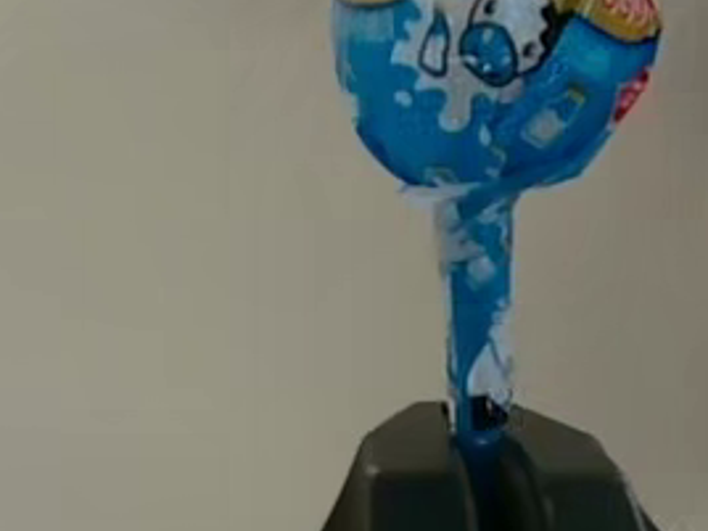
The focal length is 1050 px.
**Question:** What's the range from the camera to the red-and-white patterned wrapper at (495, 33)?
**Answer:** around 3.5 inches

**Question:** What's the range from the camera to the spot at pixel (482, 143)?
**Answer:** around 3.5 inches

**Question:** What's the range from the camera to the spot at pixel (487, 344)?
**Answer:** around 3.5 inches

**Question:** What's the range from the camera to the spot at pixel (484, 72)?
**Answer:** around 3.5 inches

